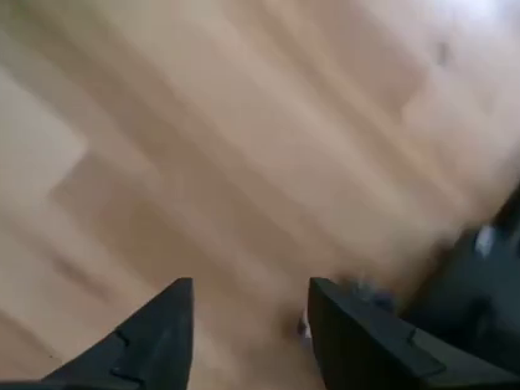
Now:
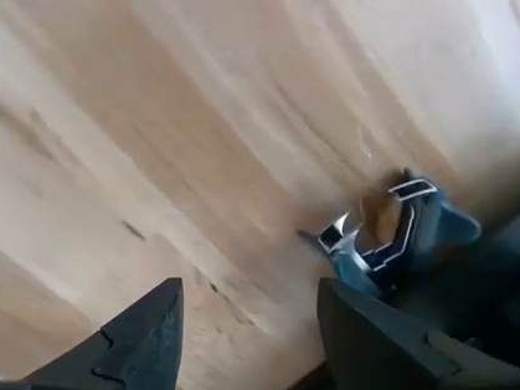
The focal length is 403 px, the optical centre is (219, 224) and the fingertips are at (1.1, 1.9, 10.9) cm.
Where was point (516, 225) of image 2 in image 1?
[430, 297]
